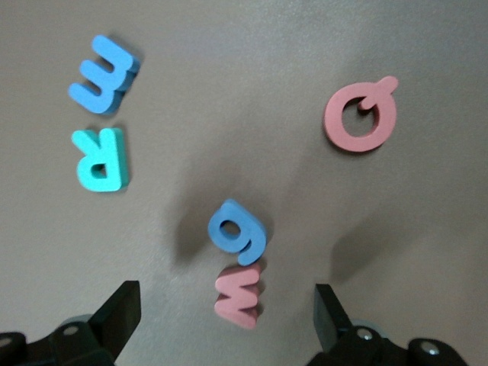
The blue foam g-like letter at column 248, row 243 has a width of 3.3 centimetres.
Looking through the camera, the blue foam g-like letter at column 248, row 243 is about 15.9 centimetres away.
